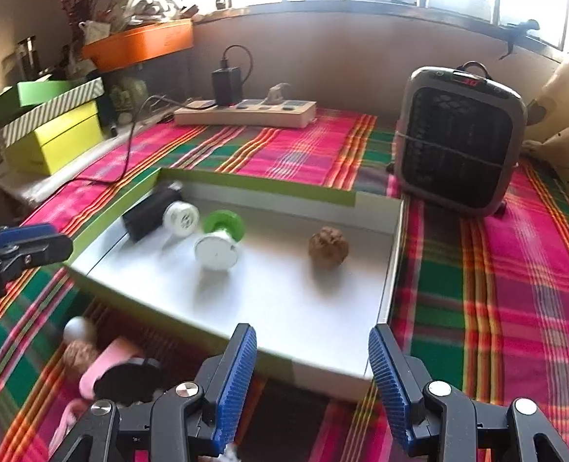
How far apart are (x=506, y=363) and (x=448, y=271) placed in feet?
0.29

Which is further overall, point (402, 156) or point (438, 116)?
point (402, 156)

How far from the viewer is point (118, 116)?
0.60 m

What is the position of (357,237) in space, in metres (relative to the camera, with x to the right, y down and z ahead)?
(0.058, 0.005, 0.238)

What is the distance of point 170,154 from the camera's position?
408 mm

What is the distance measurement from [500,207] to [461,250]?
0.318 ft

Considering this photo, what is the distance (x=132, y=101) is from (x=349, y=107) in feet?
1.55

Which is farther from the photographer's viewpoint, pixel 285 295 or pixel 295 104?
pixel 295 104

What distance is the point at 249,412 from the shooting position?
0.461ft

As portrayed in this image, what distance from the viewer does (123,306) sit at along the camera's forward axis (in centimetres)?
17.6

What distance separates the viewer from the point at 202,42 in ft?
1.98

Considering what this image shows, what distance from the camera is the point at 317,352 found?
165 millimetres

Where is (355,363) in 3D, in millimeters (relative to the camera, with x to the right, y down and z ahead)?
(40, 75, 157)

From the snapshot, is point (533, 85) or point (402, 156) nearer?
point (402, 156)

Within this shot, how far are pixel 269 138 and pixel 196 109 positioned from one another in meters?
0.19

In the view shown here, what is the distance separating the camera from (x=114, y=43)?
474 mm

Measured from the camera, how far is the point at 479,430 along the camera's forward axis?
0.179 feet

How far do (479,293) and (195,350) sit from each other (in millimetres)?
204

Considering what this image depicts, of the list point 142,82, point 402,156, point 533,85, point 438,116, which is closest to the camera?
point 438,116

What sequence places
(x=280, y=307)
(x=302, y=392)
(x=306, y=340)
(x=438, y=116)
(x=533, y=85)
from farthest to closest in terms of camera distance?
(x=533, y=85) > (x=438, y=116) > (x=280, y=307) > (x=306, y=340) > (x=302, y=392)

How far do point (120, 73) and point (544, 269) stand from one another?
806 mm

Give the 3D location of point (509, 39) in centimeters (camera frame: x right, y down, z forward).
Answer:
(37.5, -34.8, 33.2)

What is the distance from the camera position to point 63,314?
0.642 feet
